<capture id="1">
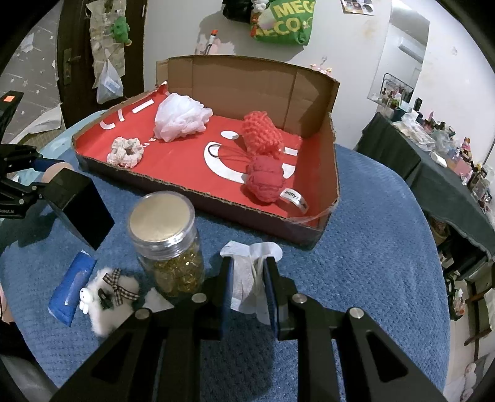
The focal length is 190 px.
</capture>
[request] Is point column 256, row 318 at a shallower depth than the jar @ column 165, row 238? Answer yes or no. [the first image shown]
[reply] no
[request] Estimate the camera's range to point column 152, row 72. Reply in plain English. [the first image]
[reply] Roughly 110.7 cm from the viewpoint.
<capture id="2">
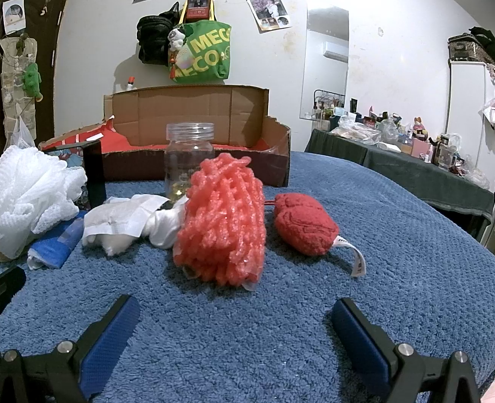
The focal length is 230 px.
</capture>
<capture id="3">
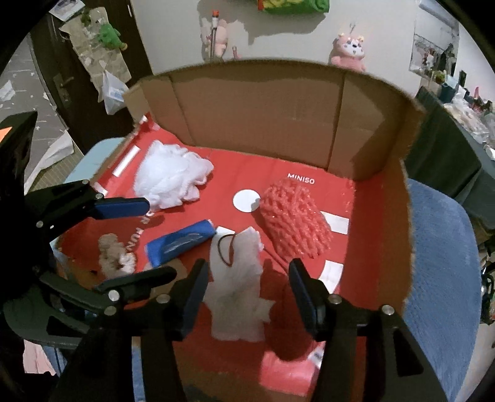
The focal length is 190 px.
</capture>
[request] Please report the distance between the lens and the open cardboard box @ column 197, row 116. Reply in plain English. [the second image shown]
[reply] About 48.0 cm from the camera.
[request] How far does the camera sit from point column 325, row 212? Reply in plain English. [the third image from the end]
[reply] The camera is 12.9 cm from point column 325, row 212.
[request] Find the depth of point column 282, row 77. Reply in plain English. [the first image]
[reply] The camera is 27.2 cm from point column 282, row 77.
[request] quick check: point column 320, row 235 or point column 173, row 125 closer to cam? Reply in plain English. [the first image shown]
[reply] Looks like point column 320, row 235.
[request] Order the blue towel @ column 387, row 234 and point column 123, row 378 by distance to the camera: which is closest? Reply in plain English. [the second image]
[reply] Looks like point column 123, row 378.
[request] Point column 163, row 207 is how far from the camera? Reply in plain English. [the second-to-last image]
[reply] Estimated at 15.7 cm.
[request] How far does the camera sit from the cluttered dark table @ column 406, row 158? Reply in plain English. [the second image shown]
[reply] Close to 82.1 cm.
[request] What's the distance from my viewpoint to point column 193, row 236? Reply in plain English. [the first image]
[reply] Looks like 10.1 cm.
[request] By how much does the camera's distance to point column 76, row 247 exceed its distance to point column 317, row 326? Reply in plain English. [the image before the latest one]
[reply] By about 3.6 cm.
